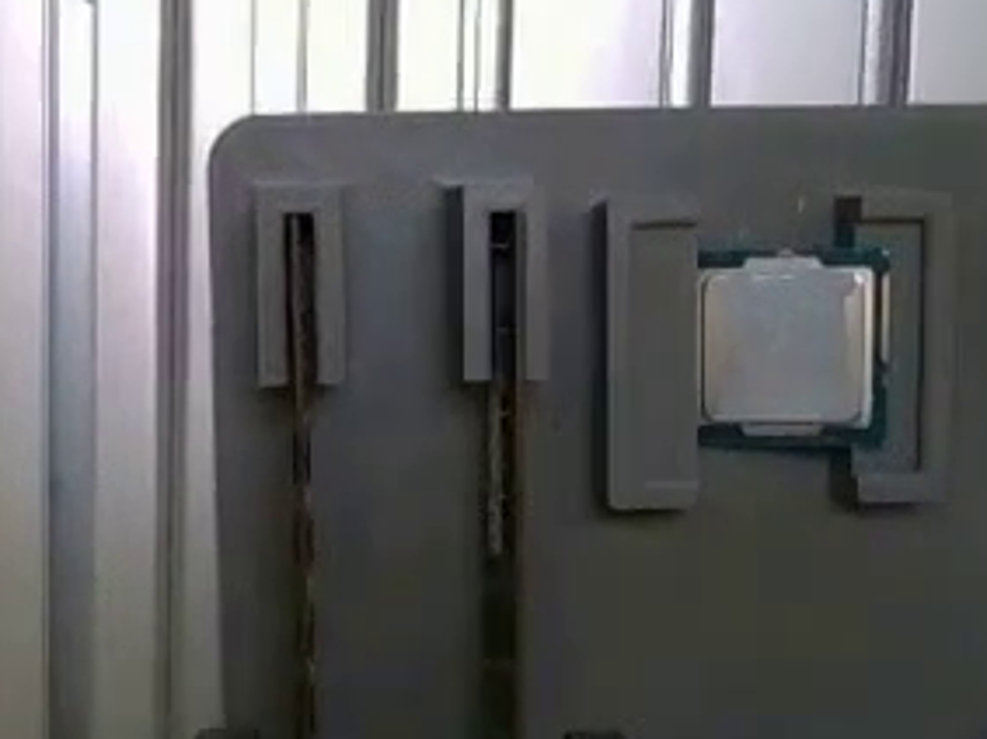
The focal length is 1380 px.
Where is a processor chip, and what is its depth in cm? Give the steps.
Location: (786, 318)
Edges: (791, 252), (791, 444)
Size in pixels = 444 − 252 = 192 px
True size ≈ 3.6 cm
Distance = focal length × true size / size in pixels = 1380 × 3.6 / 192 = 25.9 cm
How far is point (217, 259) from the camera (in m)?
0.260
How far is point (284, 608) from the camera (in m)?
0.265
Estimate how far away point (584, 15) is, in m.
0.264
